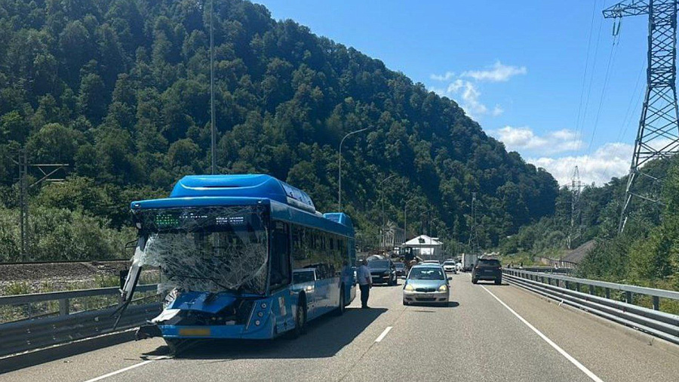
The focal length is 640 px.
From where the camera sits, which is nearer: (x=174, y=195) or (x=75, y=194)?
(x=174, y=195)

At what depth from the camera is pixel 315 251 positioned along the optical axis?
639 inches

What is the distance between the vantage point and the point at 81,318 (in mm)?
12844

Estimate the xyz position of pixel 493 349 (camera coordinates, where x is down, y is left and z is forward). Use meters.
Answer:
(3.07, -2.99, 12.37)

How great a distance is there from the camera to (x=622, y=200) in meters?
67.8

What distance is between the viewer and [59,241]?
5178 cm

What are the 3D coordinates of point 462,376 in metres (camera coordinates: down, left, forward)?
(2.74, -1.83, 9.43)

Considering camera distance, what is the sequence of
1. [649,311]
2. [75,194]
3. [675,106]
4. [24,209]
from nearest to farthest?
[649,311] < [675,106] < [24,209] < [75,194]

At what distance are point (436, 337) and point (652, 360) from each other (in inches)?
173

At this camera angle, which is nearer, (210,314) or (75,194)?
(210,314)

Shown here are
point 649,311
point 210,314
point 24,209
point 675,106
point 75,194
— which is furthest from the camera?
point 75,194

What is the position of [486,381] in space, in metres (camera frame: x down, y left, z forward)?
(2.71, -2.10, 9.05)

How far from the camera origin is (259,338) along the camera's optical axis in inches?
468

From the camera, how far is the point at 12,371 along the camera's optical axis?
10234 mm

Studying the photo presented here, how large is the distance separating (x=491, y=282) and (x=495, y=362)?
1504 inches

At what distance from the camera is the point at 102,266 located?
123 ft

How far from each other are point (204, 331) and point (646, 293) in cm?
945

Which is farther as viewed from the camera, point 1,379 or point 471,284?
point 471,284

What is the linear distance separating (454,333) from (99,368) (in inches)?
317

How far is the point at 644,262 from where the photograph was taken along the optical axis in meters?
33.4

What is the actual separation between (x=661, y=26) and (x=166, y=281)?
138 ft

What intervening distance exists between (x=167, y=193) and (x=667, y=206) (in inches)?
2158

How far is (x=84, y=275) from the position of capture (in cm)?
3356
